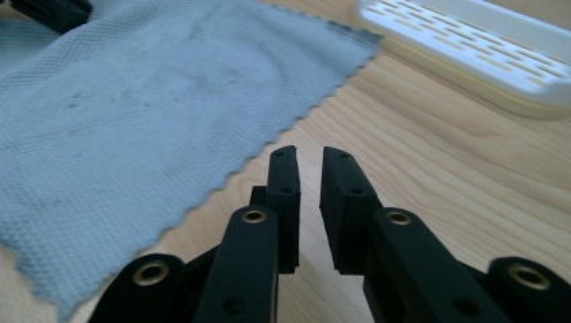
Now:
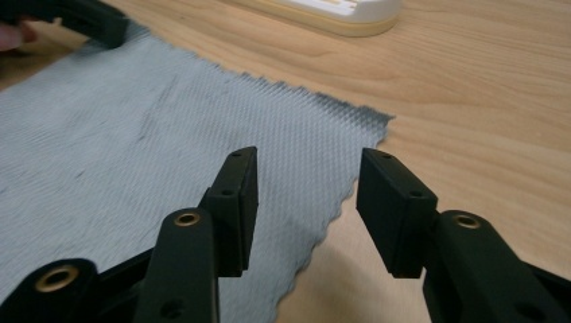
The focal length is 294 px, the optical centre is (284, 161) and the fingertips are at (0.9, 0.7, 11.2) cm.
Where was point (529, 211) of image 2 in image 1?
out of view
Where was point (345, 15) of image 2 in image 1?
[527, 91]
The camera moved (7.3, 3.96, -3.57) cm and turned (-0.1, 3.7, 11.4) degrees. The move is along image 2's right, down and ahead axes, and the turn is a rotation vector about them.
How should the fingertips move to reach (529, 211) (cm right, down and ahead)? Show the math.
Same point in image 1: out of view, so can't triangulate
Depth ≈ 13.1 cm
Right of the camera = (x - centre x) * depth / focal length = (529 - 284) * 13.1 / 294 = 10.9 cm
Down from the camera = (y - centre y) * depth / focal length = (211 - 161) * 13.1 / 294 = 2.2 cm
From the fingertips = (right, down, depth) - fingertips = (10.9, 2.2, 13.1) - (0.9, 0.7, 11.2) = (10.0, 1.5, 1.9) cm
Between the fingers? no
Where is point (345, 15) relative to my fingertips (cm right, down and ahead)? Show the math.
Same point in image 1: (527, 91)
Lens distortion: small
Without the rotation = (527, 91) rotated by (0.1, -3.7, -11.4) degrees = (479, 51)
Shift in x = 479 - 345 = 134 px
Pixels from centre = 479 - 284 = 195 px
Depth = (focal length * move right - pixels from centre * move ahead) / shift = (294 * 7.3 - 195 * (-3.57)) / 134 = (2146.2 - (-696.15)) / 134 = 2842.35 / 134 = 21.2 cm
Right of the camera = (x - centre x) * depth / focal length = (345 - 284) * 21.2 / 294 = 4.4 cm
Down from the camera = (y - centre y) * depth / focal length = (15 - 161) * 21.2 / 294 = -10.5 cm
From the fingertips = (right, down, depth) - fingertips = (4.4, -10.5, 21.2) - (0.9, 0.7, 11.2) = (3.5, -11.2, 10.0) cm
Between the fingers? no
